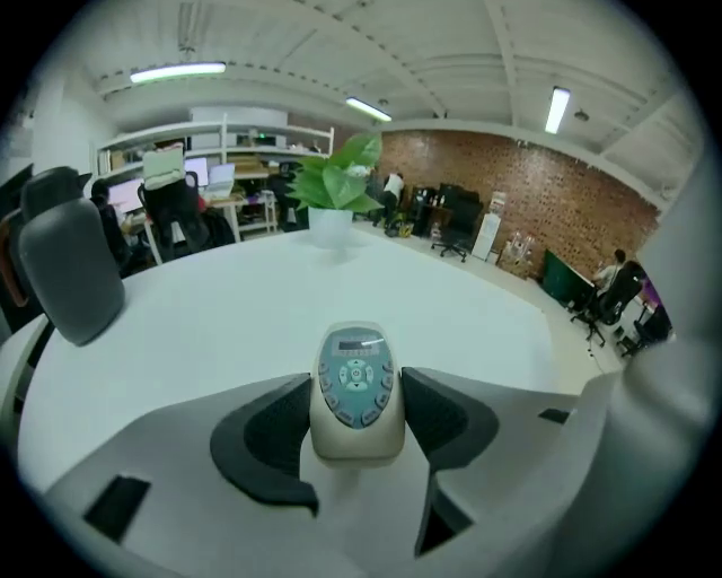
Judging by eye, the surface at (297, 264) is 0.29 m from the camera.
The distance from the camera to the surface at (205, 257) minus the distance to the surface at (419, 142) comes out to -2.85 m.
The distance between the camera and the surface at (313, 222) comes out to 0.34 m.
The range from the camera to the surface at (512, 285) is 2.20 m.
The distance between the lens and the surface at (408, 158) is 3.42 m.
